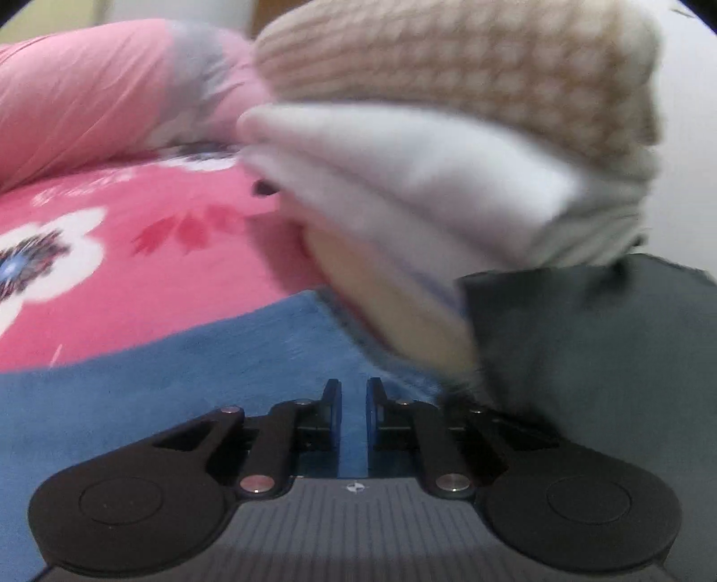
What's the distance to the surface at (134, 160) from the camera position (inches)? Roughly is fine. 17in
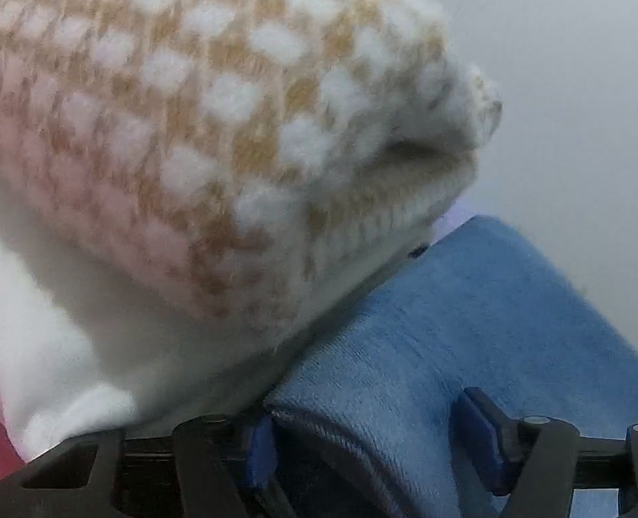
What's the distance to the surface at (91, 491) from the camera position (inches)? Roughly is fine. 3in
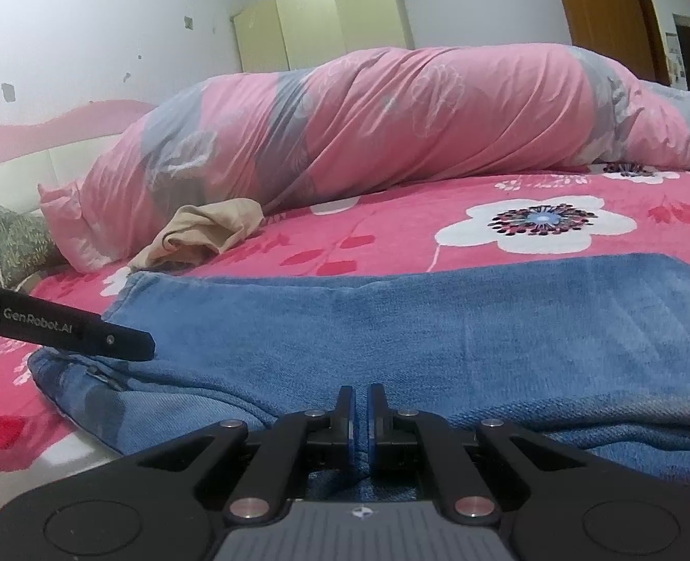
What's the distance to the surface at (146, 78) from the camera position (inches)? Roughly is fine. 56in
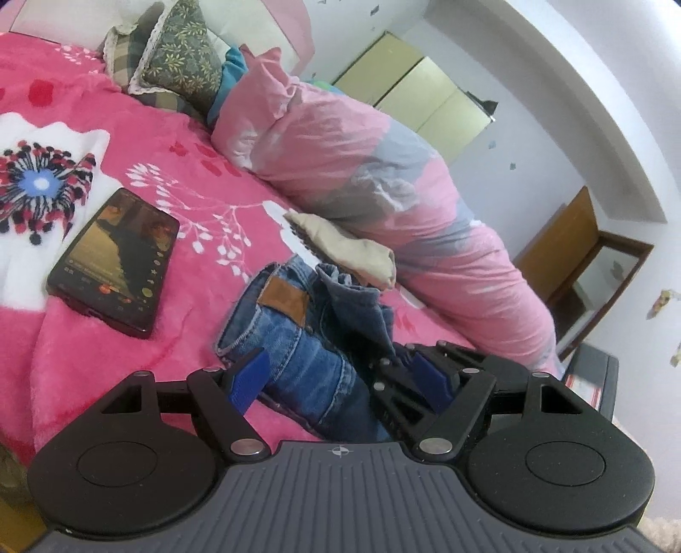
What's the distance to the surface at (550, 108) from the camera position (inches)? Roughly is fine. 82in
